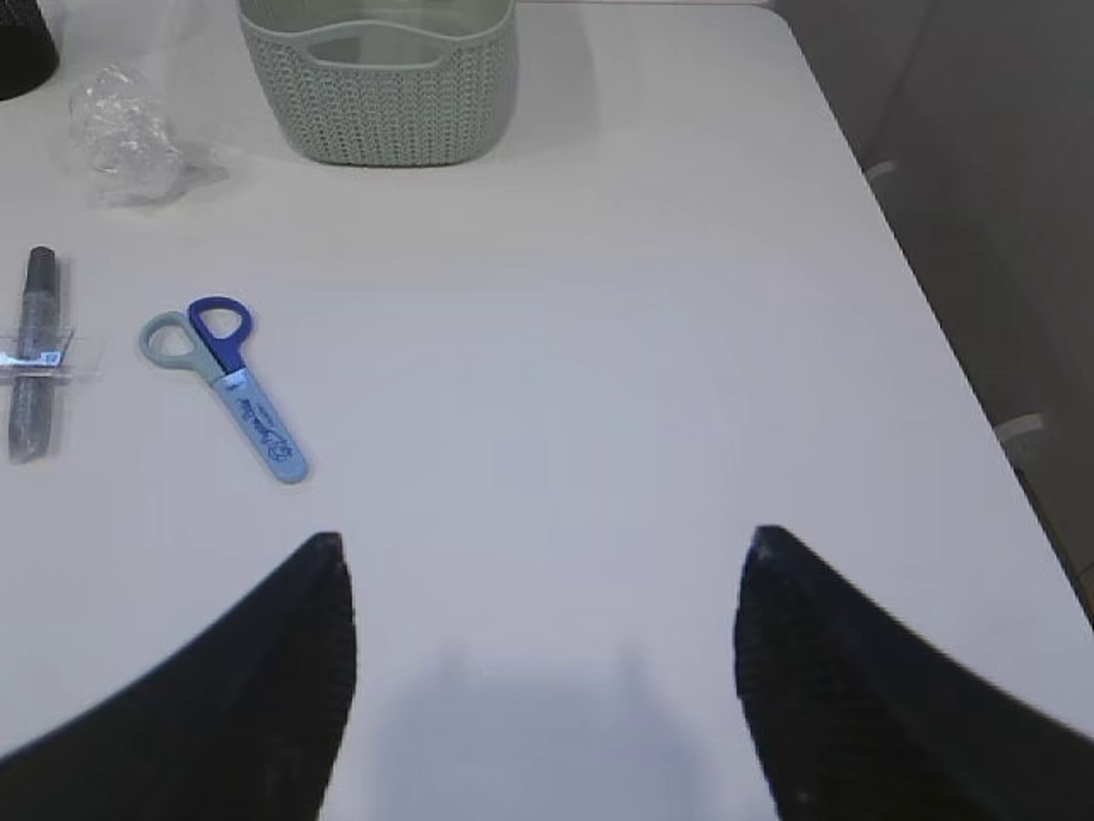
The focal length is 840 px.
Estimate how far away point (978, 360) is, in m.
0.713
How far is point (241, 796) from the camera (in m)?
0.079
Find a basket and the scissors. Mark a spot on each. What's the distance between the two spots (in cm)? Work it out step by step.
Basket: at (370, 81), depth ≈ 45.7 cm
Scissors: at (214, 358), depth ≈ 41.3 cm
Offset across the image ≈ 16.5 cm
Depth offset = 45.7 - 41.3 = 4.4 cm
Total distance = sqrt(offset across the image^2 + depth offset^2) = sqrt(16.5^2 + 4.4^2) = 17.1 cm
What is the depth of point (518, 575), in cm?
36.1
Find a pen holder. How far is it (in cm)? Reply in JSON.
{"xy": [28, 52], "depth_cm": 53.1}
